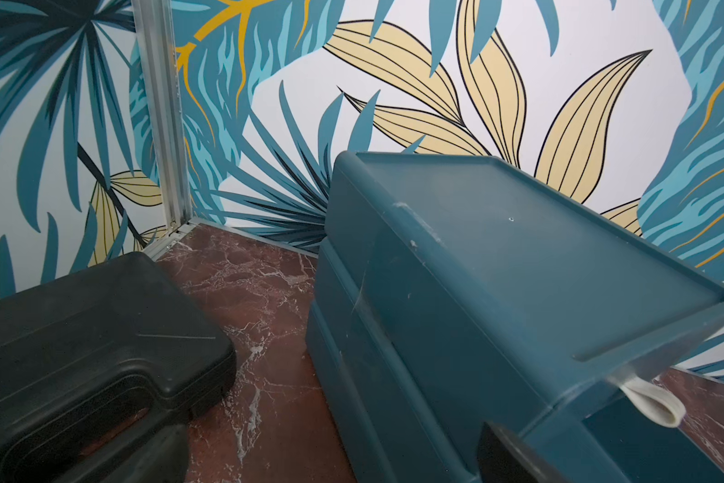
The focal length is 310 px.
tool tip to the flat black case at (37, 370), distance please
Answer in centimetres. No need to be exact.
Something like 27cm.

